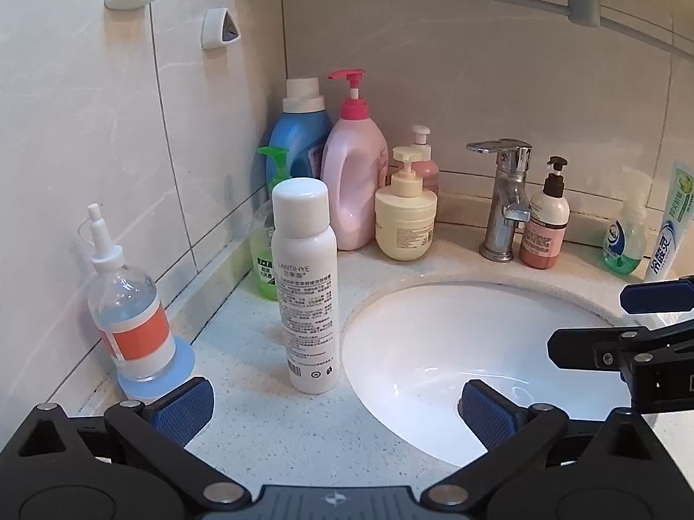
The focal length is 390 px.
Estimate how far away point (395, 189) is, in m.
0.468
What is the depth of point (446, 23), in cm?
43.8
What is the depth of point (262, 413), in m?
0.319
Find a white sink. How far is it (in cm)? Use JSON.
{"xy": [429, 327], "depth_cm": 43.2}
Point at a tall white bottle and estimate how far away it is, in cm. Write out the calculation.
Position in the image: (307, 286)
Edges: (277, 287), (337, 284)
Size in the image = √((337 - 277)² + (287 - 284)²) = 60 px
Physical size ≈ 4.5 cm
Distance from the camera = focal length × physical size / size in the image = 390 × 4.5 / 60 = 29.2 cm
